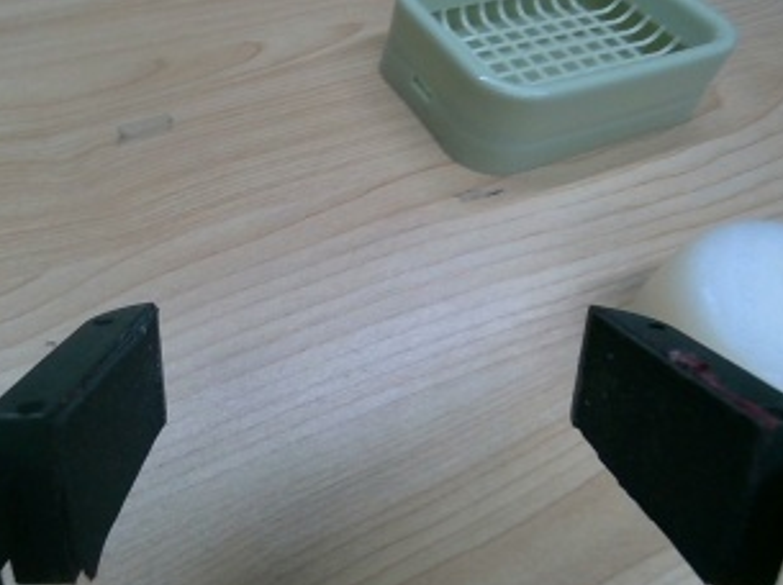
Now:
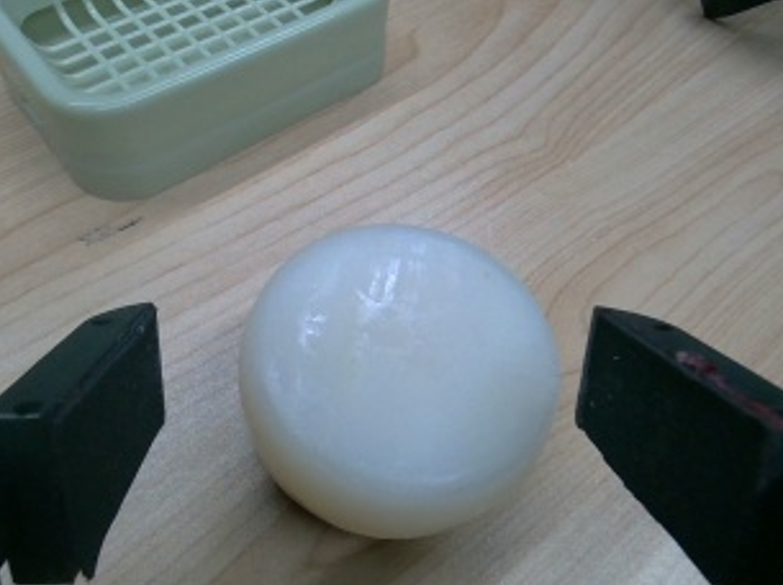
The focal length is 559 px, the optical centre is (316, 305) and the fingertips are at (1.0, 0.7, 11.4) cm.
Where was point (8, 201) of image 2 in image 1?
[394, 155]
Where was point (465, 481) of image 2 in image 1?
out of view
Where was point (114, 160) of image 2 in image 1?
[500, 138]
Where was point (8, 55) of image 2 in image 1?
[433, 38]
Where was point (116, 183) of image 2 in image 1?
[490, 158]
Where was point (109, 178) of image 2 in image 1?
[487, 152]
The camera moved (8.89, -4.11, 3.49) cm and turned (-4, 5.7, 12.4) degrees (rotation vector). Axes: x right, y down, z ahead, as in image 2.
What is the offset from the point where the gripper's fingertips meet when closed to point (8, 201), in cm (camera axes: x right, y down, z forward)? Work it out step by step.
Match in image 1: (394, 155)
Lens distortion: small
With the camera's turn undone = (394, 155) rotated by (4, -5.7, -12.4) degrees = (301, 106)
Shift in x = 301 − 8 = 293 px
Pixels from centre = 301 − 316 = -15 px
Depth = (focal length × move right − pixels from centre × move ahead) / shift = (559 × 8.89 − (-15) × 3.49) / 293 = (4969.51 − (-52.35)) / 293 = 5021.86 / 293 = 17.1 cm
Right of the camera = (x − centre x) × depth / focal length = (8 − 316) × 17.1 / 559 = -9.4 cm
Down from the camera = (y − centre y) × depth / focal length = (201 − 305) × 17.1 / 559 = -3.2 cm
Offset = (right, down, depth) − fingertips = (-9.4, -3.2, 17.1) − (1.0, 0.7, 11.4) = (-10.4, -3.9, 5.7) cm
Between the fingers? no
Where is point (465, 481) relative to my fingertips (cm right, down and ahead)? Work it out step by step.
Match in image 1: out of view, so can't triangulate
Depth by eye ≈ 10.2 cm
Right of the camera = (x − centre x) × depth / focal length = (465 − 316) × 10.2 / 559 = 2.7 cm
Down from the camera = (y − centre y) × depth / focal length = (481 − 305) × 10.2 / 559 = 3.2 cm
Offset = (right, down, depth) − fingertips = (2.7, 3.2, 10.2) − (1.0, 0.7, 11.4) = (1.7, 2.5, -1.2) cm
Between the fingers? no
